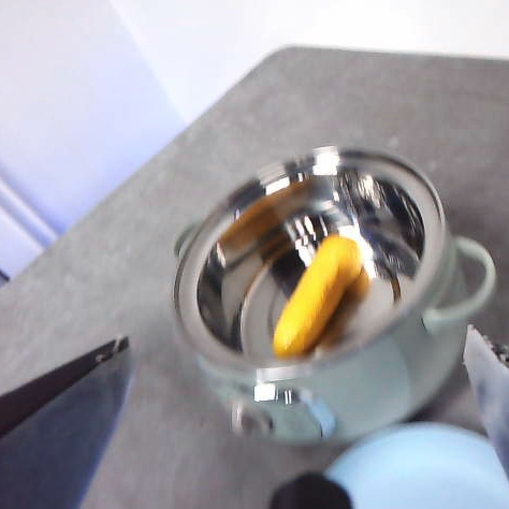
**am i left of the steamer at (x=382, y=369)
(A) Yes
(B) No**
(A) Yes

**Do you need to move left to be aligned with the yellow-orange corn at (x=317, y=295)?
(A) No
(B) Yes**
(A) No

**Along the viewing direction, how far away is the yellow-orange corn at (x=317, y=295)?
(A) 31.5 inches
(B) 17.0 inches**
(B) 17.0 inches

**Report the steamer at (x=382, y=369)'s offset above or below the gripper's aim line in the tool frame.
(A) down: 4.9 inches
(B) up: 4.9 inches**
(A) down: 4.9 inches

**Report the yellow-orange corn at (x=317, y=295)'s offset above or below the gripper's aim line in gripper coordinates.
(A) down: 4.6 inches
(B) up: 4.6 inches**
(A) down: 4.6 inches

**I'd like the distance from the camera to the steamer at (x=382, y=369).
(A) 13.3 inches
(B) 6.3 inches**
(A) 13.3 inches

